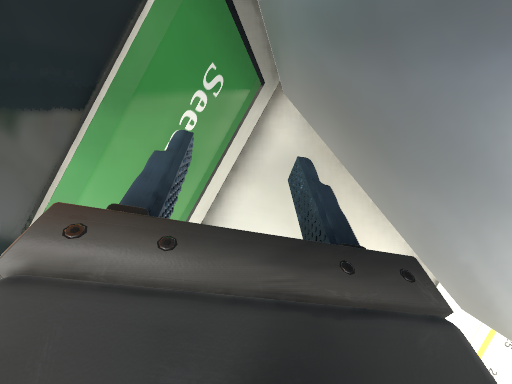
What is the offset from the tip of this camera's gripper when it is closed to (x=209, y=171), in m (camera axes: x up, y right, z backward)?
(0.001, -0.045, -0.110)

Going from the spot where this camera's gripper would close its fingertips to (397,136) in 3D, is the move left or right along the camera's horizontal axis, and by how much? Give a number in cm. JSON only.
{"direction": "right", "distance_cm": 8.4}

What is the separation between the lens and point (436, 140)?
100mm

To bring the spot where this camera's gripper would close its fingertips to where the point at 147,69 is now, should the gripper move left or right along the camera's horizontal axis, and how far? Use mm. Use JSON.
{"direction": "left", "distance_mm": 57}

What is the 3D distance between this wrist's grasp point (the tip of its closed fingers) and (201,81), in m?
0.079

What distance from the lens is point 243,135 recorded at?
0.985 feet

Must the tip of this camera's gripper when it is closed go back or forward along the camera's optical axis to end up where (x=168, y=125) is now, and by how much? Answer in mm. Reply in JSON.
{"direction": "forward", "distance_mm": 23}

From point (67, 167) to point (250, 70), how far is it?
18.0 centimetres

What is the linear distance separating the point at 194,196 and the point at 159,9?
170mm

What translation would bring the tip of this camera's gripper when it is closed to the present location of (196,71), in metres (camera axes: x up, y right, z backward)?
(0.067, -0.037, -0.021)

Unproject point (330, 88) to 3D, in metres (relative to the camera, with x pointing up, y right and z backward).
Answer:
(0.073, 0.052, -0.163)

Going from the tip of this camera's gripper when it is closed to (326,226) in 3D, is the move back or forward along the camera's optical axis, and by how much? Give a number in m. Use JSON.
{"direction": "back", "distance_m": 0.050}

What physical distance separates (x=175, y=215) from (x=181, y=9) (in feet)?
0.577

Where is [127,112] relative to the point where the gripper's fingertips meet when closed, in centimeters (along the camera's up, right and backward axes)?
(2.6, -7.1, 1.0)

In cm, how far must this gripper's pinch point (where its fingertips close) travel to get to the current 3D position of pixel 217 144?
10.6

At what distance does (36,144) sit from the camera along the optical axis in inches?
4.46

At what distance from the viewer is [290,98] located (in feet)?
0.956

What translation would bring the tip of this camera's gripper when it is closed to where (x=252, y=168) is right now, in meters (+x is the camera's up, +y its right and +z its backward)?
(0.013, 0.002, -0.201)

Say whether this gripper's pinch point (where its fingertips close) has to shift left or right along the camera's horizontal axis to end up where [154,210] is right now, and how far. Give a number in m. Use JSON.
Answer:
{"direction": "left", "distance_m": 0.029}

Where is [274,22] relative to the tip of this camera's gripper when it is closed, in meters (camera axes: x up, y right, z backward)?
(0.105, 0.021, -0.023)
